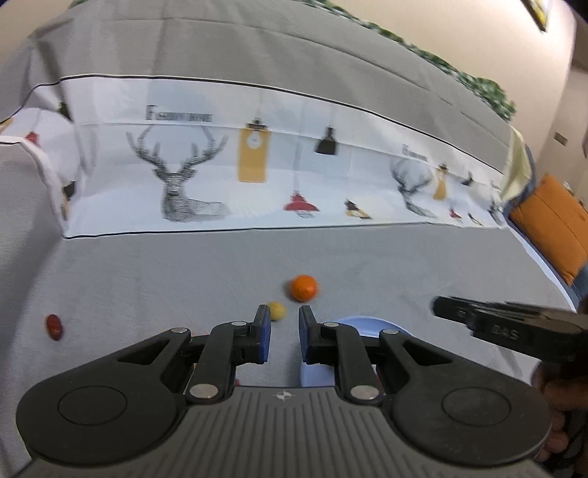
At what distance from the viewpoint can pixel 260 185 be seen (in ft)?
1.819

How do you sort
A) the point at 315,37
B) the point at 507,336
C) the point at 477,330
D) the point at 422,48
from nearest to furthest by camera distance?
1. the point at 507,336
2. the point at 477,330
3. the point at 315,37
4. the point at 422,48

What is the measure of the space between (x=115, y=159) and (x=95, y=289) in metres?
0.247

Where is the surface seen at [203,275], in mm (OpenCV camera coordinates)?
(-116, 43, 373)

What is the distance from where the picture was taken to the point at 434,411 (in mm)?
48

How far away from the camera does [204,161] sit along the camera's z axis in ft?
1.642

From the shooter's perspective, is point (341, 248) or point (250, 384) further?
point (341, 248)

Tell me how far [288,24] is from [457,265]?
671mm

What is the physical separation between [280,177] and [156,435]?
564 millimetres

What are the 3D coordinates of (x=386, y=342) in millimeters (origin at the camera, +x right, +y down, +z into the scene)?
(35, 34, 89)

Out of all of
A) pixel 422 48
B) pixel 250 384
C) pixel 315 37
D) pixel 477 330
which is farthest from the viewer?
pixel 422 48

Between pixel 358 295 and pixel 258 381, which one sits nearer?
pixel 258 381

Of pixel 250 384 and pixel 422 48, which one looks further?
pixel 422 48

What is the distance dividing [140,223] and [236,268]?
7.23 inches

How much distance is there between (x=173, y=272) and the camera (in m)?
0.359

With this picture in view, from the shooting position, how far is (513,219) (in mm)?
1103

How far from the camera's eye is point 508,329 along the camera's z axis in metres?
0.127

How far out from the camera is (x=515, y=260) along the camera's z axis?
0.730m

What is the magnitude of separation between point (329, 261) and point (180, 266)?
0.245 metres

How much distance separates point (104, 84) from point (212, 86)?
0.686ft

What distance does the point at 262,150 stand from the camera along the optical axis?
21.32 inches

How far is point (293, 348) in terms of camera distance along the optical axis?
0.325m

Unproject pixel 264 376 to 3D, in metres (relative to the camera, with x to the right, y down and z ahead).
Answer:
(-0.024, 0.148, 0.284)
